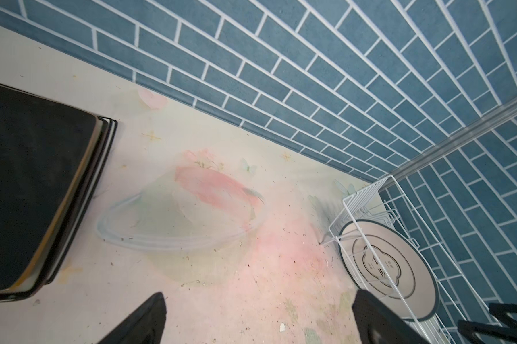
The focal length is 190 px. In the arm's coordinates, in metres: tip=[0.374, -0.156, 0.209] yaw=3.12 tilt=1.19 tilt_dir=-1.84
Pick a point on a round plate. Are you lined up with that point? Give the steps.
Round plate: at (388, 265)
Where the gripper would land if lowered vertically: (167, 329)
Gap right in the picture ≈ 0.334 m
Gap up in the picture ≈ 0.091 m
Picture right, in the arm's axes = (cos(yaw), sin(yaw)) = (cos(3.12), sin(3.12)) = (-1.000, 0.022)
Picture up, in the arm's axes = (-sin(yaw), cos(yaw)) = (-0.022, -1.000)
Move = gap right × picture right + gap up × picture up = 0.334 × (-1.000, 0.022) + 0.091 × (-0.022, -1.000) = (-0.336, -0.084) m
New position = tip + move = (0.374, -0.156) + (-0.336, -0.084) = (0.038, -0.240) m
Length of the move = √((-0.336)² + (-0.084)²) = 0.346 m
Lined up (within 0.02 m)? 0.346 ≥ 0.02, so no
